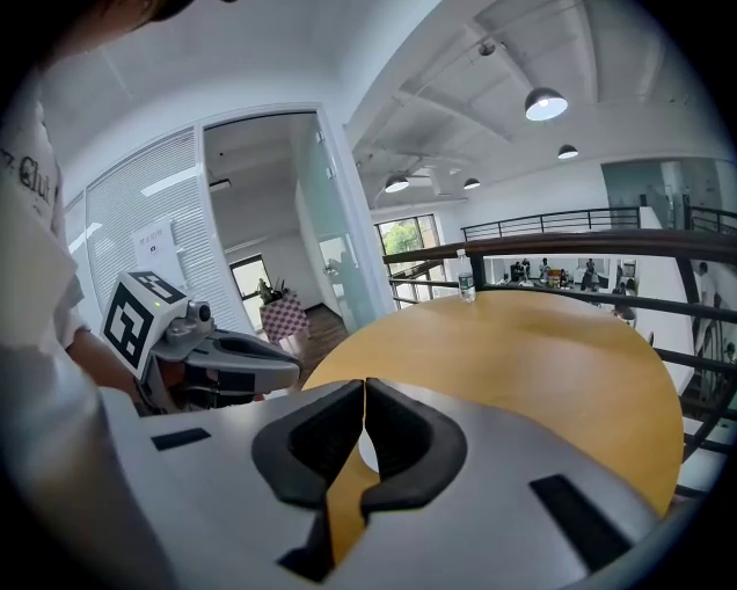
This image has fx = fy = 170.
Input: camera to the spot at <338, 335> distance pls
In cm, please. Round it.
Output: About 256 cm.
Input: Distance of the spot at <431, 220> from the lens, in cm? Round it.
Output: About 571 cm.
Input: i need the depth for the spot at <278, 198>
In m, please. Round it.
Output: About 3.19 m.
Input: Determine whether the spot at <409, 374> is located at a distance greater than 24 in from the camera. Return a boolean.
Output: False
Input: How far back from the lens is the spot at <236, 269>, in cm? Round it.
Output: About 313 cm.
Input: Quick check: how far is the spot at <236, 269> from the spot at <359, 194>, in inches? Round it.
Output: About 130 in.
